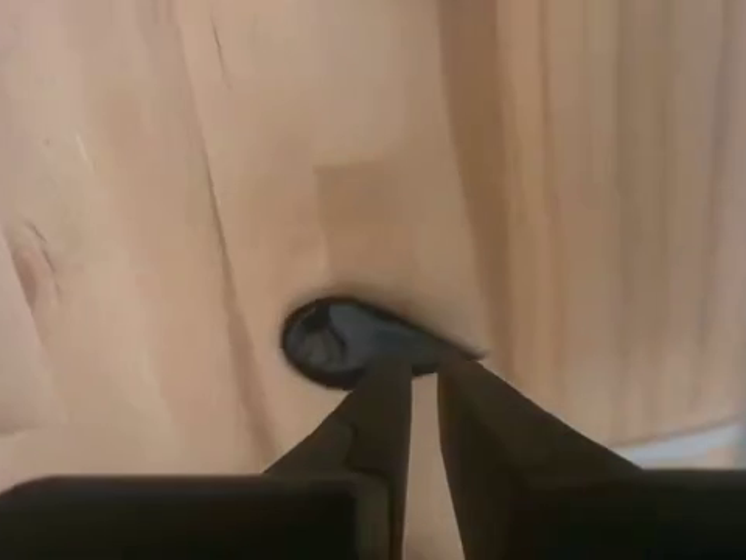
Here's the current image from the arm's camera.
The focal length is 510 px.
Q: Is the teardrop plate at <338, 339> left or right of the robot hand? Answer in a sentence.
A: For the teardrop plate at <338, 339>, it's left.
Q: How far is the teardrop plate at <338, 339> in front of your fingers, counting only the direction they point? Tell me briefly.
A: 13.0 centimeters more.
